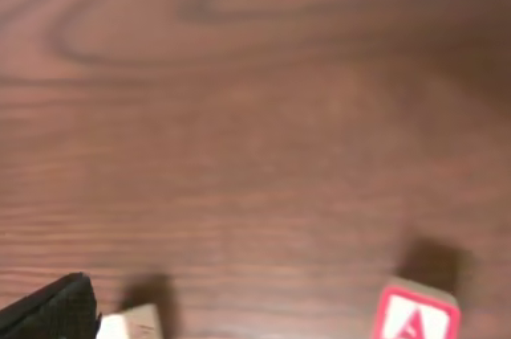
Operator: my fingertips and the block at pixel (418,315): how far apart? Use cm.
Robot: The block at pixel (418,315) is 10cm away.
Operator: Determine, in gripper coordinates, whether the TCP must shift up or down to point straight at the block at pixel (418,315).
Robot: Shift down.
